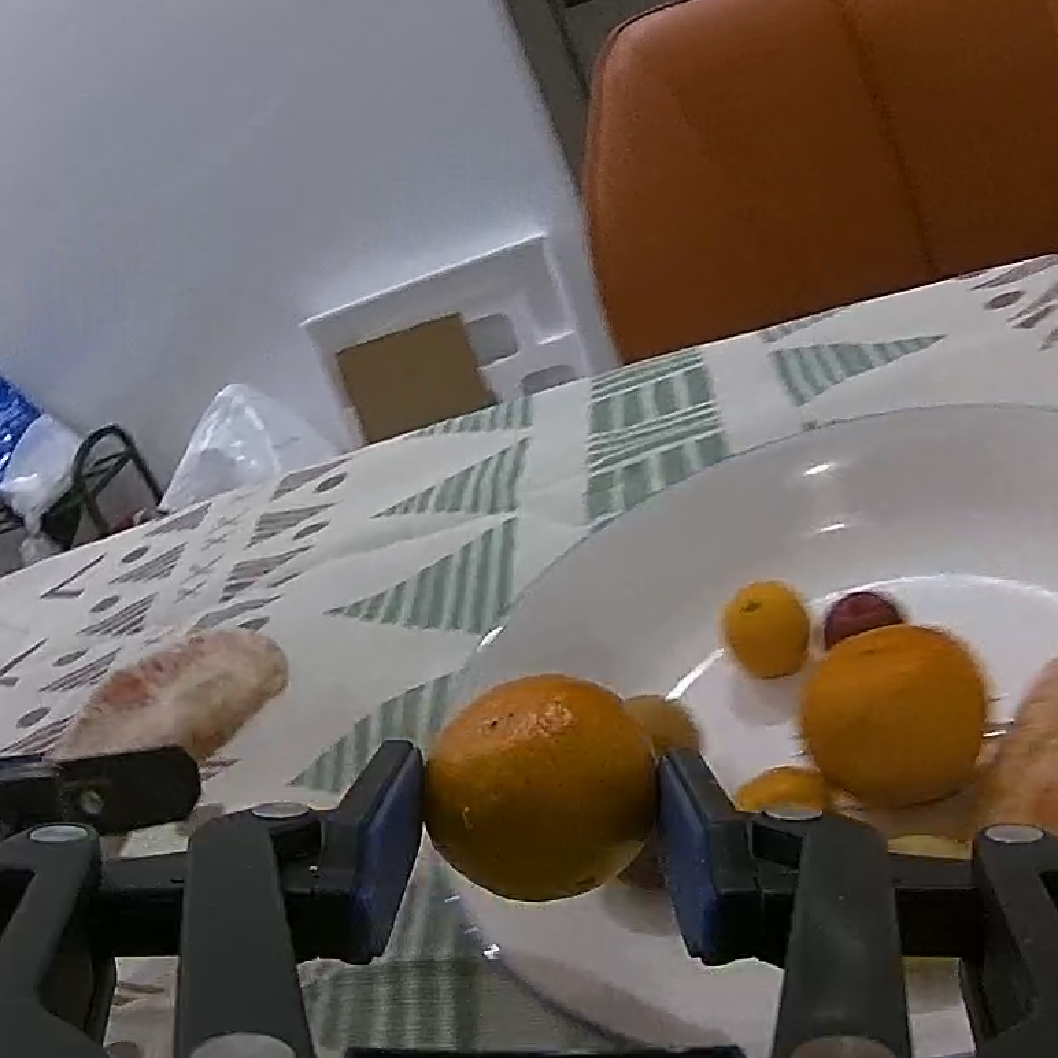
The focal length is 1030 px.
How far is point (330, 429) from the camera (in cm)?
184.7
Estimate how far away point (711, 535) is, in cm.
29.3
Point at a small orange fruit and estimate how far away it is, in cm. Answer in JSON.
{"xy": [542, 769], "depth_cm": 13.1}
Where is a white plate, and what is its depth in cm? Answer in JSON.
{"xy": [1013, 528], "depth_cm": 25.7}
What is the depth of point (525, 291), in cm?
169.6
